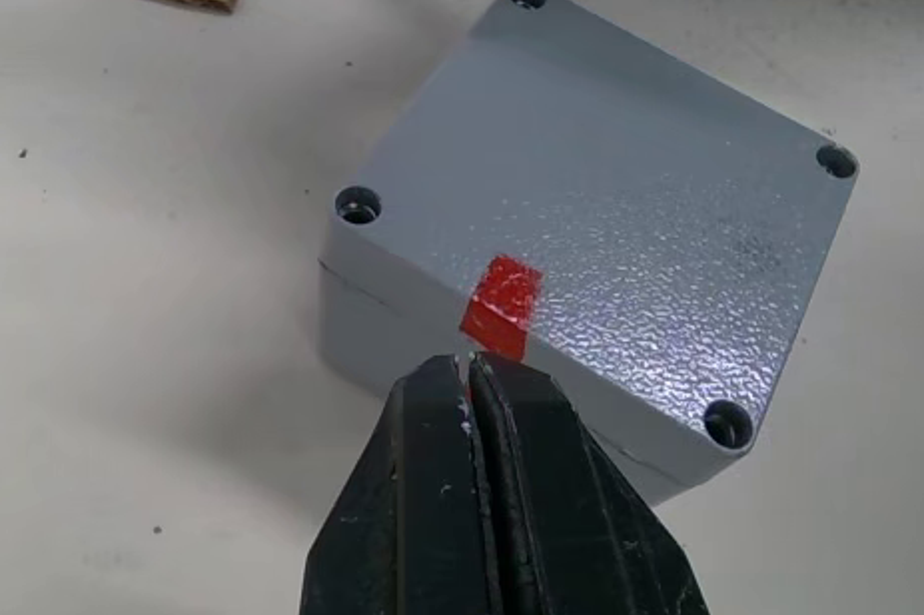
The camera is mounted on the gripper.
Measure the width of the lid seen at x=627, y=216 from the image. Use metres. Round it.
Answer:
~0.08 m
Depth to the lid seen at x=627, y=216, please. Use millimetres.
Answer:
~137 mm
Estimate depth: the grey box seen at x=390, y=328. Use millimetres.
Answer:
~145 mm
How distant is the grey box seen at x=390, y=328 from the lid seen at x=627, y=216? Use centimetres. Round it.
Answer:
~5 cm
